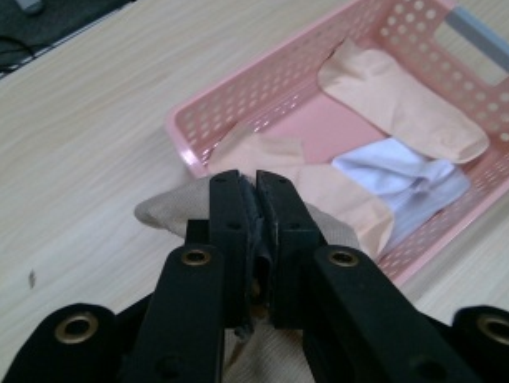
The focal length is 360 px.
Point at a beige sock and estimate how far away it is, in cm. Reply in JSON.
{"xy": [365, 79], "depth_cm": 39.8}
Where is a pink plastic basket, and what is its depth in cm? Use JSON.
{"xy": [271, 97], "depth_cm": 38.3}
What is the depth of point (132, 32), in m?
0.432
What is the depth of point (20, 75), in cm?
41.0
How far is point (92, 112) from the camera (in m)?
0.392
